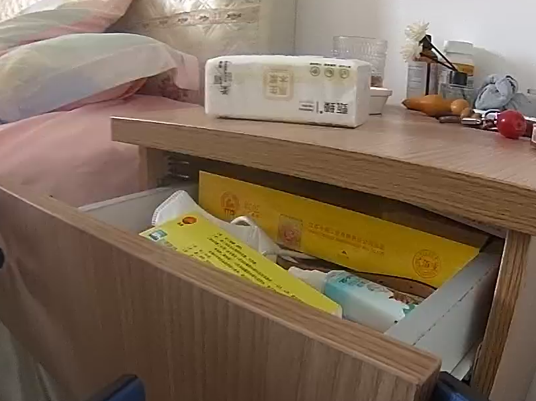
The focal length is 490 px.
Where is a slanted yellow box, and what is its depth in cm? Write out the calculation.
Location: (355, 240)
Edges: (325, 260), (340, 208)
Span in the image = √((340 - 325)² + (260 - 208)²) = 54 px
True span ≈ 4.5 cm
Depth = focal length · true span / span in the image = 490 · 4.5 / 54 = 40.8 cm
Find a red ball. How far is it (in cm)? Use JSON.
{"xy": [509, 121], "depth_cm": 43.3}
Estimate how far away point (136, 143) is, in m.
0.435
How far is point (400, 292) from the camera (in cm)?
35.5
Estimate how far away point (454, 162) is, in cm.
27.4
